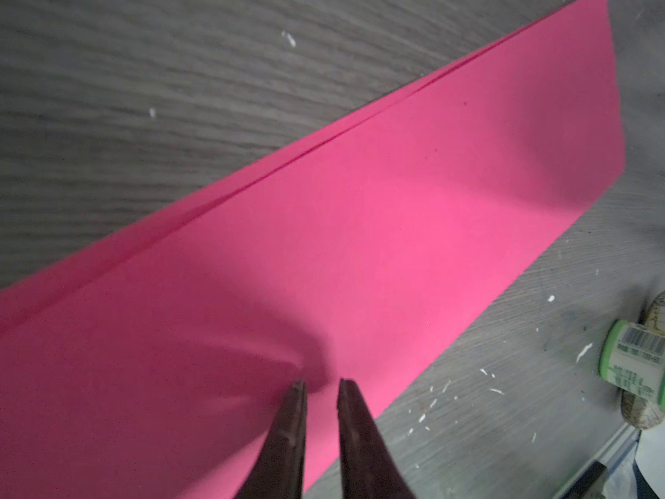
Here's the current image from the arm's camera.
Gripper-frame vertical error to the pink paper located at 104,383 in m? up by 0.03m
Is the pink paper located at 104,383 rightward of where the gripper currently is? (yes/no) no
